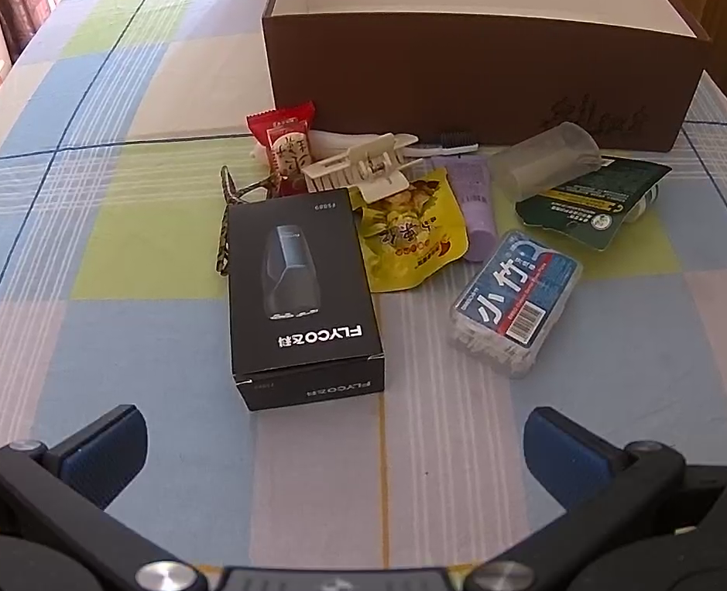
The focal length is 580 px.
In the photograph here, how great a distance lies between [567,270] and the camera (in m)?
0.34

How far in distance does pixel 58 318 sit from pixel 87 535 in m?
0.35

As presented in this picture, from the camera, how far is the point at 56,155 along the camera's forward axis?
46.9 cm

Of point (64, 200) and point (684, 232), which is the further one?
point (64, 200)

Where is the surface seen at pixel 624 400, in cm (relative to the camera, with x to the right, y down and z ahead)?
(15.6, 6.3, 31.8)

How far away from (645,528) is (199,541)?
0.841 feet

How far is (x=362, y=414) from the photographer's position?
0.32 m

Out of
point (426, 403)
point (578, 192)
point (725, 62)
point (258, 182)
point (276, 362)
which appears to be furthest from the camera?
point (725, 62)

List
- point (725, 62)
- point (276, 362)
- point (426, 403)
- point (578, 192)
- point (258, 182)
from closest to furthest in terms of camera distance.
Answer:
point (276, 362) → point (426, 403) → point (578, 192) → point (258, 182) → point (725, 62)

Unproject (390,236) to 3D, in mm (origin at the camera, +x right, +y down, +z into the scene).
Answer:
(18, -39, 384)

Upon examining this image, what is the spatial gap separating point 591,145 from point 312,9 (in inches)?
14.31

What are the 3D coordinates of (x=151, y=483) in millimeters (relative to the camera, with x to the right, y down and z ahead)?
(-118, 107, 297)

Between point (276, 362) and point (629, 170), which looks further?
point (629, 170)

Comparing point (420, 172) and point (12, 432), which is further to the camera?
point (420, 172)

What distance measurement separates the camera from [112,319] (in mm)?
363

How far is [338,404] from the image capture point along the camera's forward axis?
325 mm

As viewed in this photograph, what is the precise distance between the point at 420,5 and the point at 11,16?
1.51 meters

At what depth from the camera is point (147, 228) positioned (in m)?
0.41

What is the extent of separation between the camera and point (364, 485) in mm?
297

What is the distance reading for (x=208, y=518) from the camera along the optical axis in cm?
28.6

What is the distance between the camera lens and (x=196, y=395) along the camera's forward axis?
330 mm

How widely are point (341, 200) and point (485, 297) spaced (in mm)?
108

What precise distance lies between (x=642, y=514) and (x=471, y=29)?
357 millimetres
